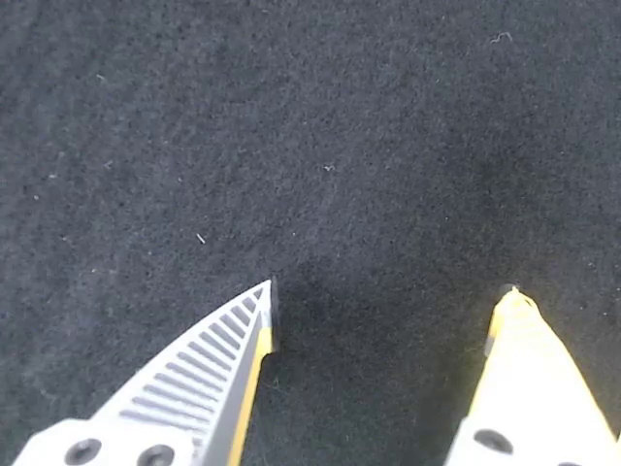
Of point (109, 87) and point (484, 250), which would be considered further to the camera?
point (484, 250)

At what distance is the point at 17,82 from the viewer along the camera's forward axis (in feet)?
0.414

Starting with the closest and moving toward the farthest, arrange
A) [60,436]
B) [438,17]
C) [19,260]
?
[60,436] → [19,260] → [438,17]

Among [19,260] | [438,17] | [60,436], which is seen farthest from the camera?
[438,17]

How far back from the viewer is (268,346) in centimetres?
11.7

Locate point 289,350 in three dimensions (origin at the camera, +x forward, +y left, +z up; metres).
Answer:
(0.139, 0.003, -0.039)

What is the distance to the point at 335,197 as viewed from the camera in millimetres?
142

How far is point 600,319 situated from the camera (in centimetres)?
15.8

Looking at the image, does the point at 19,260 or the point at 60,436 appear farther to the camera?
the point at 19,260

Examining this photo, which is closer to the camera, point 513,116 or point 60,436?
point 60,436

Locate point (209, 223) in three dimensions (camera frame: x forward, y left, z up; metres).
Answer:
(0.135, 0.028, 0.001)

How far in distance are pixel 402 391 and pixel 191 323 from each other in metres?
0.072

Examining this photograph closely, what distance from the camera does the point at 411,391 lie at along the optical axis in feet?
0.480

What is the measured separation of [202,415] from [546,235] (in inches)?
5.17

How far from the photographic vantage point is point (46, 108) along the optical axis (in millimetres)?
127

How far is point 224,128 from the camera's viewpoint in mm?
136

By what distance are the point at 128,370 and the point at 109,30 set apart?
100mm

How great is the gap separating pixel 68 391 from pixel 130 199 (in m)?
0.058

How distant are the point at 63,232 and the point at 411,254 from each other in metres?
0.107

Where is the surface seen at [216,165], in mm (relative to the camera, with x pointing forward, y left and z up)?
(135, 26, 19)

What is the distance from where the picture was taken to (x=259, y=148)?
13.8 cm

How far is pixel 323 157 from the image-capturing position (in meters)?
0.141
